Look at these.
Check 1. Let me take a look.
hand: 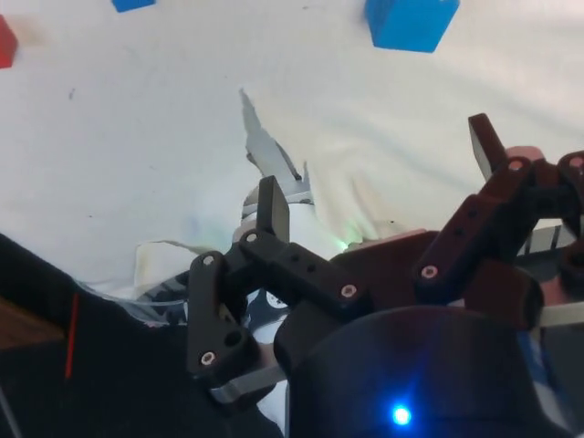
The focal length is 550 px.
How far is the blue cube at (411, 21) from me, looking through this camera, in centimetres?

41.0

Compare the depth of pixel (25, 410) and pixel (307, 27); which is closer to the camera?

pixel (307, 27)

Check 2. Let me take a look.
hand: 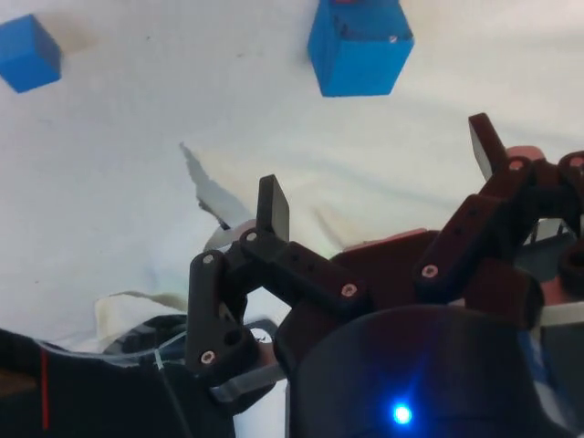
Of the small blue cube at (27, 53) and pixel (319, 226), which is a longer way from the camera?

pixel (319, 226)

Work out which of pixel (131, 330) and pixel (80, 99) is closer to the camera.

pixel (80, 99)

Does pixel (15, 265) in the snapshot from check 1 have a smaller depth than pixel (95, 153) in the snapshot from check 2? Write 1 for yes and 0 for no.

0

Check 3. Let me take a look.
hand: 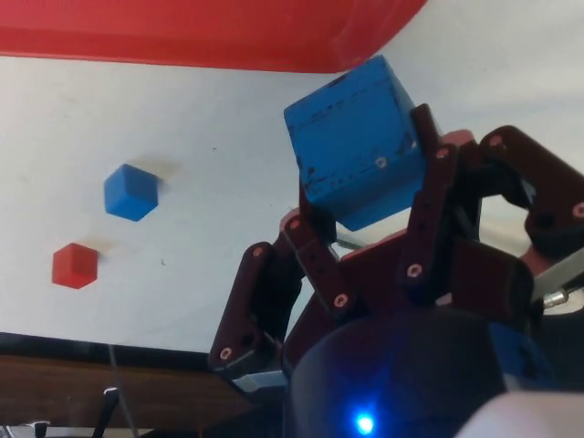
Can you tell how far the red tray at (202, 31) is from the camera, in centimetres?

32.4

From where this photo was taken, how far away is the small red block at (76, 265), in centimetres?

50.0

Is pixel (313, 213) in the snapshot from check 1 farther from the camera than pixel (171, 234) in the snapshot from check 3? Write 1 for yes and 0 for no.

1

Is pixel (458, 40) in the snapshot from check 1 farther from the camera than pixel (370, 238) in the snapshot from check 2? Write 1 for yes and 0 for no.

0

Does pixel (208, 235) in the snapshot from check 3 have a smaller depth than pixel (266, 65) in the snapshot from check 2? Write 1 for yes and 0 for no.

0

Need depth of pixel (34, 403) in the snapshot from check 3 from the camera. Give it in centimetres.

103.2

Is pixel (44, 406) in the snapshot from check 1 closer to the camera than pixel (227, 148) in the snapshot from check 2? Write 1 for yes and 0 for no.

0

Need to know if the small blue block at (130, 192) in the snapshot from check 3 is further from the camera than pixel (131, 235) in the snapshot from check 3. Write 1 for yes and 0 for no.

0

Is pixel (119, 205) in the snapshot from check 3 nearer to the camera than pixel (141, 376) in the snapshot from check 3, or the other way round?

pixel (119, 205) in the snapshot from check 3

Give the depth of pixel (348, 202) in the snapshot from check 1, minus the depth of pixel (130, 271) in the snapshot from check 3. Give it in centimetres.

9.6

